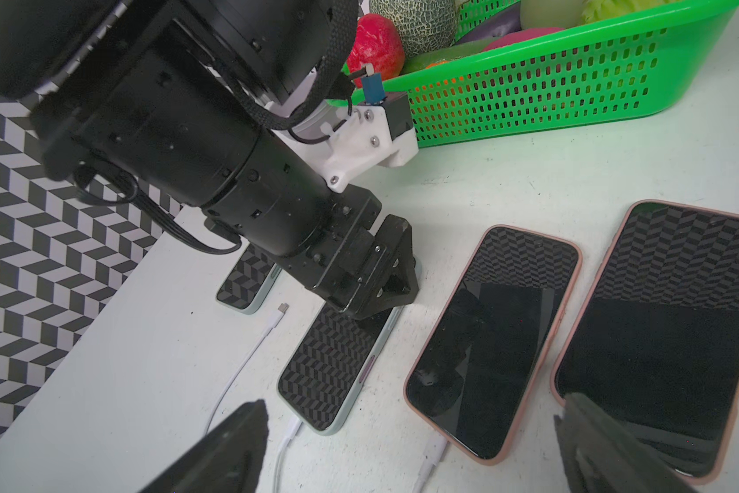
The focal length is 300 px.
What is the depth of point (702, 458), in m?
0.130
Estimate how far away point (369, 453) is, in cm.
18.9
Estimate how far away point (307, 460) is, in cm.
20.5
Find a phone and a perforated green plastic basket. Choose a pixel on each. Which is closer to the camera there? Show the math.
Phone: at (472, 376), depth: about 18.3 cm
Perforated green plastic basket: at (616, 69), depth: about 22.2 cm
Compare the depths: 18.3 < 22.2
Closer: phone
